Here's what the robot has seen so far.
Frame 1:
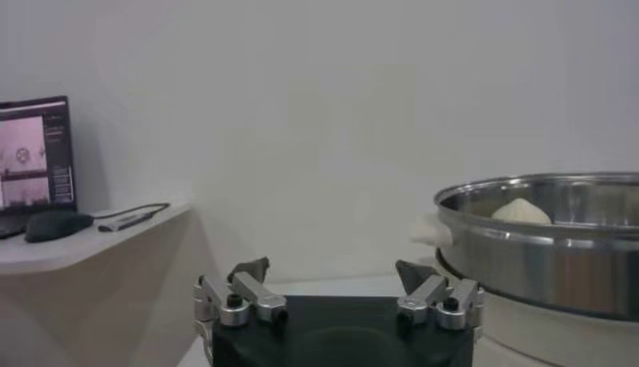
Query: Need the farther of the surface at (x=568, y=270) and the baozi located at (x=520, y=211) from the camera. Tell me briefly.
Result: The baozi located at (x=520, y=211).
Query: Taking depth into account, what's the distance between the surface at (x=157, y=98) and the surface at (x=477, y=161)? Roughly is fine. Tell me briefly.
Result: Roughly 69 cm in a straight line.
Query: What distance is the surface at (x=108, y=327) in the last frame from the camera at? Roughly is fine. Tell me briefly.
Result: It's 80 cm away.
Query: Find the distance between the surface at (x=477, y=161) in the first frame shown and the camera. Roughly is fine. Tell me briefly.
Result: Close to 67 cm.
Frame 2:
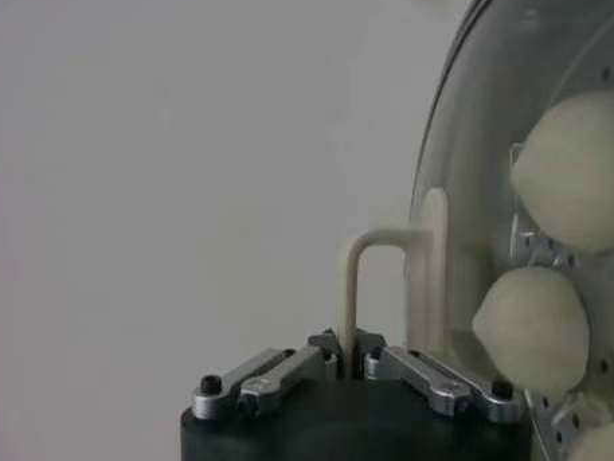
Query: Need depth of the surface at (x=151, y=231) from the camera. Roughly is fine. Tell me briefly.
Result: 52 cm or so.
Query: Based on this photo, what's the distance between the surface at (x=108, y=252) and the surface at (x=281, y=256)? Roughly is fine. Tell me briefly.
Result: Roughly 20 cm.
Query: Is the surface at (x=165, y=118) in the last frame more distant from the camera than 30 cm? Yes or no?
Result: Yes
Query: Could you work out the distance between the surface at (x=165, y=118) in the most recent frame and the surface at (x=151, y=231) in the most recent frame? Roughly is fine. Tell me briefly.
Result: The distance is about 13 cm.
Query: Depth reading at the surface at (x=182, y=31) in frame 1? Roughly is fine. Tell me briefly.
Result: Depth: 69 cm.
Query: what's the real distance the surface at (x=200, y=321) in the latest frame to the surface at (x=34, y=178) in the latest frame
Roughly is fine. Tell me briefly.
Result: Straight line: 26 cm.
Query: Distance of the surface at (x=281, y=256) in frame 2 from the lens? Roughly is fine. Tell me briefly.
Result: Depth: 51 cm.
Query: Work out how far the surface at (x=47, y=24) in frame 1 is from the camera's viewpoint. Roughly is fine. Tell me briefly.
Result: Somewhere near 71 cm.
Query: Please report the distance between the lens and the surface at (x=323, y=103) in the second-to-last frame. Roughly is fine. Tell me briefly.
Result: The depth is 68 cm.
